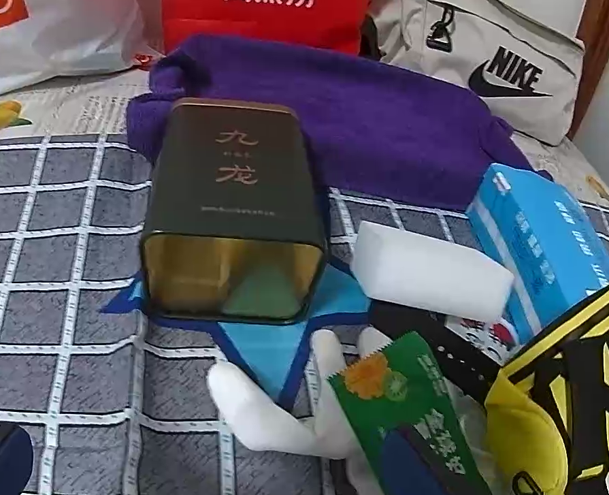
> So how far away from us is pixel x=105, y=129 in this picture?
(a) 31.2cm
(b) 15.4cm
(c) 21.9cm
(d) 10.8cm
a
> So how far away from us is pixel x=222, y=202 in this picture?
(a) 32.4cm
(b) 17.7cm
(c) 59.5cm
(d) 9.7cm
b
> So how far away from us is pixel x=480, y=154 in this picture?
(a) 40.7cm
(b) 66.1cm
a
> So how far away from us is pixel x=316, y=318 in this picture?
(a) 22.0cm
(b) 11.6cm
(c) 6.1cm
a
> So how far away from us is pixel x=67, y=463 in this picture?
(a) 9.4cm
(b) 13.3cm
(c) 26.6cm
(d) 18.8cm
b
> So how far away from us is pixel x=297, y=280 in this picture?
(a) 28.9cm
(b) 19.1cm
b
